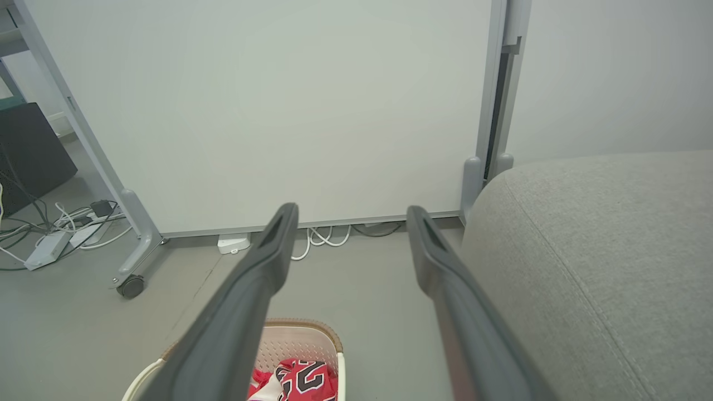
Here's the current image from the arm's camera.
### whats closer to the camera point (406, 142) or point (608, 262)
point (608, 262)

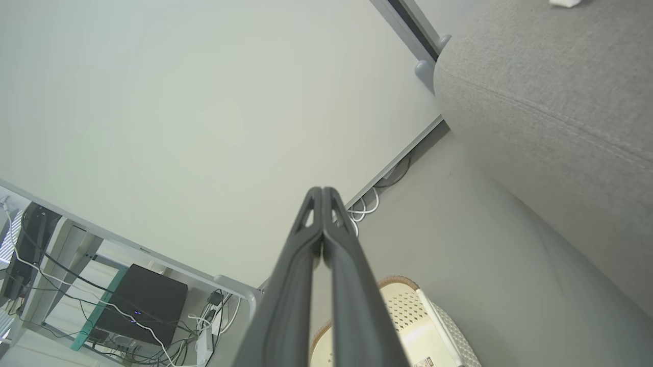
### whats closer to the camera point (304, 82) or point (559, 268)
point (559, 268)

